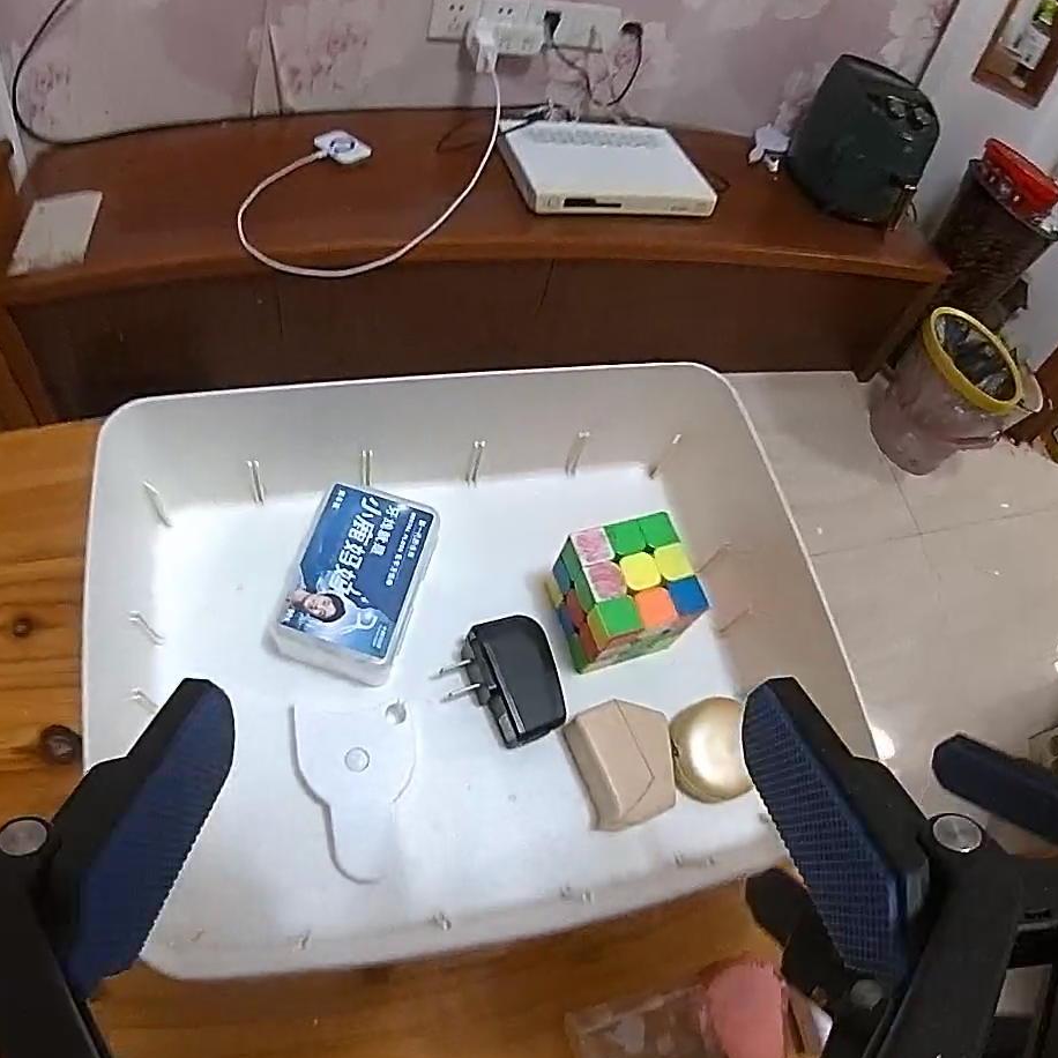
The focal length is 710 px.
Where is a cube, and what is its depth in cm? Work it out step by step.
Location: (624, 586)
Opposite edges: (557, 613), (692, 564)
Size in the image = sqrt((692 - 557)**2 + (613 - 564)**2) = 144 px
Real size ~ 6.8 cm
Distance = focal length * real size / size in the image = 710 * 6.8 / 144 = 33.5 cm
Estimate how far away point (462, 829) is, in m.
0.291
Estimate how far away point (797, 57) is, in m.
1.102
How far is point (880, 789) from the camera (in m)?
0.077
